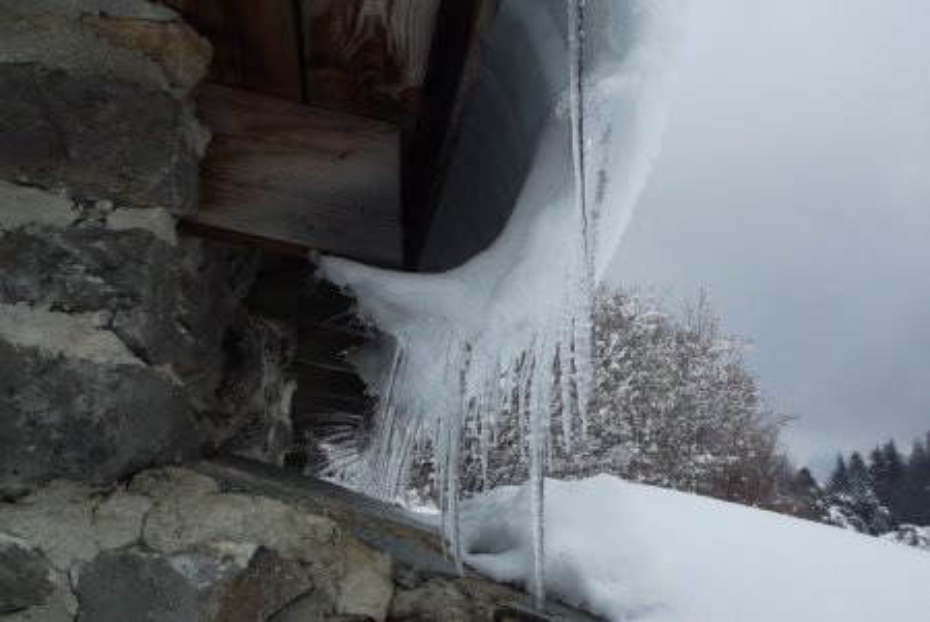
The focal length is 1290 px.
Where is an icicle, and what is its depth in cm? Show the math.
Location: (540, 453)
Opposite edges: (538, 602), (542, 335)
Apparent size = √((542 − 538)² + (602 − 335)²) = 267 px
Physical size ≈ 38.7 cm
Distance = focal length × physical size ÷ apparent size = 1290 × 38.7 ÷ 267 = 187.0 cm
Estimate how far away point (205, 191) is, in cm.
189.0
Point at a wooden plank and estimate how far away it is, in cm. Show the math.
Location: (298, 176)
Opposite edges: (199, 114), (397, 215)
Apparent size = √((397 − 199)² + (215 − 114)²) = 222 px
Physical size ≈ 33.4 cm
Distance = focal length × physical size ÷ apparent size = 1290 × 33.4 ÷ 222 = 194.1 cm
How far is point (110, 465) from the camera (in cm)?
168.5
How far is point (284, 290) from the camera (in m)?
2.281
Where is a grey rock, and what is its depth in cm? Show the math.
Location: (255, 391)
Opposite edges: (246, 455), (263, 319)
Apparent size = √((263 − 246)² + (455 − 319)²) = 137 px
Physical size ≈ 25.5 cm
Distance = focal length × physical size ÷ apparent size = 1290 × 25.5 ÷ 137 = 240.1 cm
